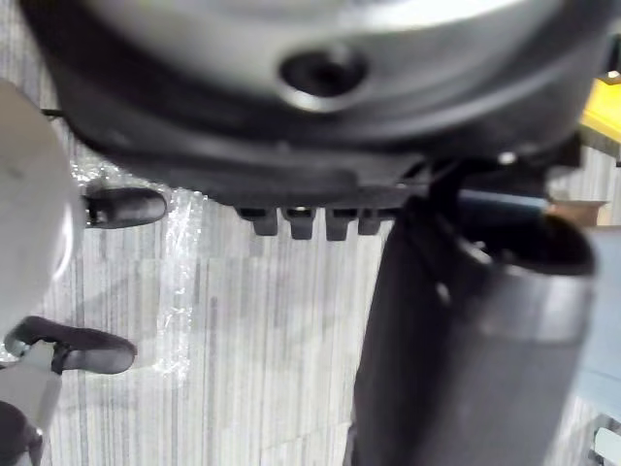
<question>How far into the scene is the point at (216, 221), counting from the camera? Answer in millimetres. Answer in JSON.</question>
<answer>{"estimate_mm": 614}</answer>
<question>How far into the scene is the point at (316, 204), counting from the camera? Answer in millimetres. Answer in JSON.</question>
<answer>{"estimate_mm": 87}</answer>
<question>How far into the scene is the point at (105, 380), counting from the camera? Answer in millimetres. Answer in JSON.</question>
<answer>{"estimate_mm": 583}</answer>
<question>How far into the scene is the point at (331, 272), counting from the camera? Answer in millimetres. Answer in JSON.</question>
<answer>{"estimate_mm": 766}</answer>
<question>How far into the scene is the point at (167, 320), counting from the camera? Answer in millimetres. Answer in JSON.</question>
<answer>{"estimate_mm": 612}</answer>
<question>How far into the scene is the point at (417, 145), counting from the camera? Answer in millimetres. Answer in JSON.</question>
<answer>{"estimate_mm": 47}</answer>
